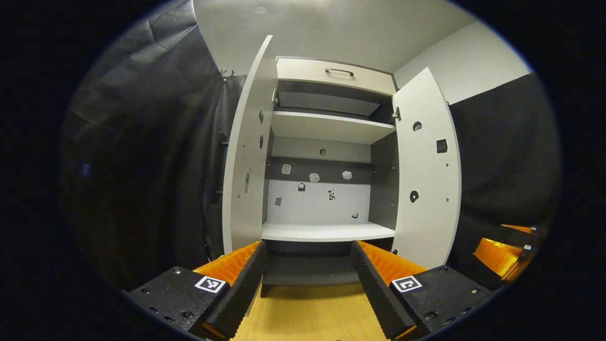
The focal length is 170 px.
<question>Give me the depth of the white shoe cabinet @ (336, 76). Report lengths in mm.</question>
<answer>Somewhere near 532 millimeters.</answer>
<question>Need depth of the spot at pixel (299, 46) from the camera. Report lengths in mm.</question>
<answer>I'd say 1361 millimeters.</answer>
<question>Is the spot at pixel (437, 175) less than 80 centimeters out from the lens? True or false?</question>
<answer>True</answer>
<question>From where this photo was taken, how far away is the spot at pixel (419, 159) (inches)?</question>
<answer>Close to 16.0 inches.</answer>
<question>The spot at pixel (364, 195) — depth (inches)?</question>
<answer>That's 31.0 inches.</answer>
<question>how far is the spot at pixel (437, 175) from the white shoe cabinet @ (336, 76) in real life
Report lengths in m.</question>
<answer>Estimated: 0.509 meters.</answer>
